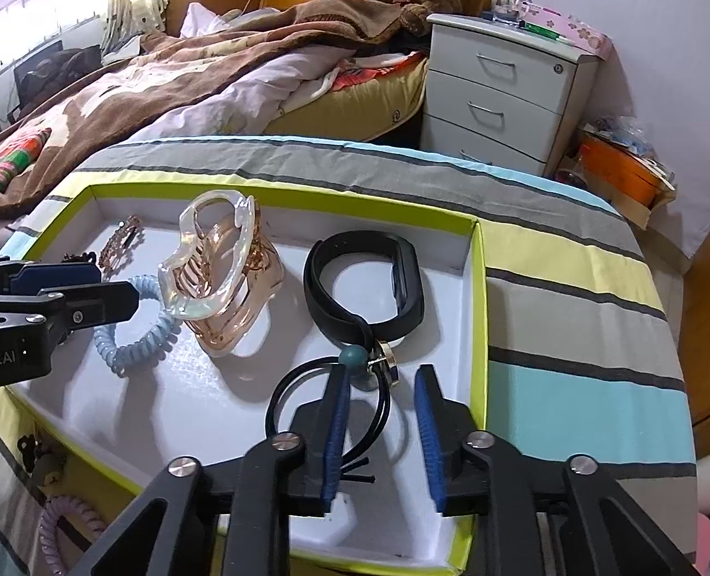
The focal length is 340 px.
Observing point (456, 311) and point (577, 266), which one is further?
point (577, 266)

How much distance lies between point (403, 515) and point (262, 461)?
0.065 metres

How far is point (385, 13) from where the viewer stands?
80.2 centimetres

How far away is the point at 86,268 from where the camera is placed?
0.498ft

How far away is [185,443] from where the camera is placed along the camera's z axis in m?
0.117

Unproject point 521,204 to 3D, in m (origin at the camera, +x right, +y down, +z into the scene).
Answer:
(0.119, -0.061, 0.220)

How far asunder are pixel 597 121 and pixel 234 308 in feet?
3.982

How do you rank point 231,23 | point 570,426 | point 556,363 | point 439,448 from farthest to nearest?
point 231,23
point 556,363
point 570,426
point 439,448

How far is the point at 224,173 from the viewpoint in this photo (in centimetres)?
24.6

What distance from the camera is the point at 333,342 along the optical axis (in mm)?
149

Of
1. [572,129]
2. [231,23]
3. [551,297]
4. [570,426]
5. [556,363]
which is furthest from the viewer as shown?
[231,23]

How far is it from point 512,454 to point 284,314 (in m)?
0.117

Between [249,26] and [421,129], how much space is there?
779 millimetres

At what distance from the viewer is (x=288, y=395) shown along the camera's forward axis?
0.133m

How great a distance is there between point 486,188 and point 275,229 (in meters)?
0.153

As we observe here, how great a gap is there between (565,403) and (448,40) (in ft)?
2.927

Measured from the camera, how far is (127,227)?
0.199 metres

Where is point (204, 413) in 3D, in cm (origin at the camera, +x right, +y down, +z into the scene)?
(-6.4, 5.2, 12.7)

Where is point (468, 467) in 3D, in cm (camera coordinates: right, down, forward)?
(2.7, 4.4, 7.2)

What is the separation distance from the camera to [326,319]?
0.143m

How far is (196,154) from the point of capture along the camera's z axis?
271 mm

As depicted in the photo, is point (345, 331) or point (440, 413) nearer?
point (440, 413)
